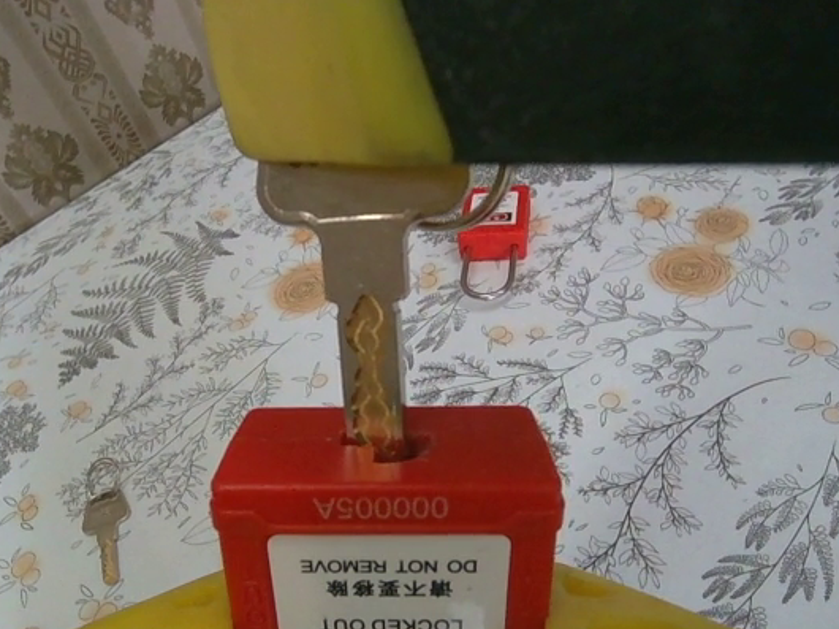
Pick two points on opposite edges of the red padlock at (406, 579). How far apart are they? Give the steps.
Actual size: about 3.6 cm
Edges: (227, 579), (550, 579)
Size in pixels = 550 - 227 = 323 px
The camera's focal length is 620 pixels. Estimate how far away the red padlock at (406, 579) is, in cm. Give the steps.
Distance = focal length * actual size / size in pixels = 620 * 3.6 / 323 = 6.9 cm
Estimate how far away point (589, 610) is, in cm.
7.5
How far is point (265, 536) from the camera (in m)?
0.07
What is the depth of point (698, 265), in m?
0.33
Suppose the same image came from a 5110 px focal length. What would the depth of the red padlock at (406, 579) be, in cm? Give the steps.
Distance = focal length * actual size / size in pixels = 5110 * 3.6 / 323 = 57.0 cm
